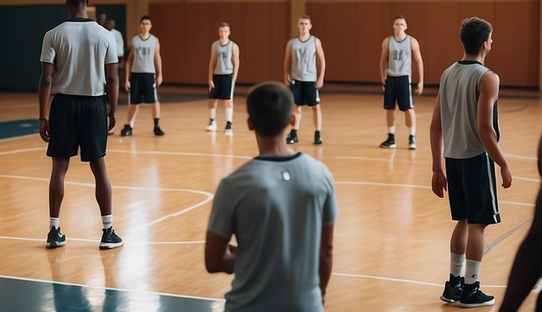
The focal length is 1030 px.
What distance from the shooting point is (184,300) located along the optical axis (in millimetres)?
6299

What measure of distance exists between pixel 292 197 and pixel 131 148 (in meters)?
11.2

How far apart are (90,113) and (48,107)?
1.37 feet

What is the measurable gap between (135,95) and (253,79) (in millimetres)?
10565

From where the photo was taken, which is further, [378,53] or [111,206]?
[378,53]

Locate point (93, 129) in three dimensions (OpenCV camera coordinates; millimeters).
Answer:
(-1318, -200, 7601)

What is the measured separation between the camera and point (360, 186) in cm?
1099

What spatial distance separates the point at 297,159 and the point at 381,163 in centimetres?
962

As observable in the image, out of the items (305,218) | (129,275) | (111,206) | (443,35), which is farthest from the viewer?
(443,35)

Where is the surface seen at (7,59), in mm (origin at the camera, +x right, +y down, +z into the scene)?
(-7029, -2581, 27165)

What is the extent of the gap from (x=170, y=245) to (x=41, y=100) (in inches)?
59.8

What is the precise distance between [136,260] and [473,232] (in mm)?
2535

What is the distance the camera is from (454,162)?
20.2 ft

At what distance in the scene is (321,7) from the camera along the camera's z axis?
2546 centimetres

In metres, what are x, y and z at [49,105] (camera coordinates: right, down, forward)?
(-1.68, -0.38, 7.76)

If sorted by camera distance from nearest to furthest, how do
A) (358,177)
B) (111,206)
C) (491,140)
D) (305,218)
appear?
(305,218)
(491,140)
(111,206)
(358,177)

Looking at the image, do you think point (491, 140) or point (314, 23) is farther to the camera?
point (314, 23)

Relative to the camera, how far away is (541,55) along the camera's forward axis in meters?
23.8

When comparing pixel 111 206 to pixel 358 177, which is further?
pixel 358 177

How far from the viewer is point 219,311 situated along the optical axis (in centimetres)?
601

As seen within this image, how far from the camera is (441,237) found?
837 cm

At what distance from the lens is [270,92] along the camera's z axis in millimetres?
3228

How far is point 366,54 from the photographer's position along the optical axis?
2533cm
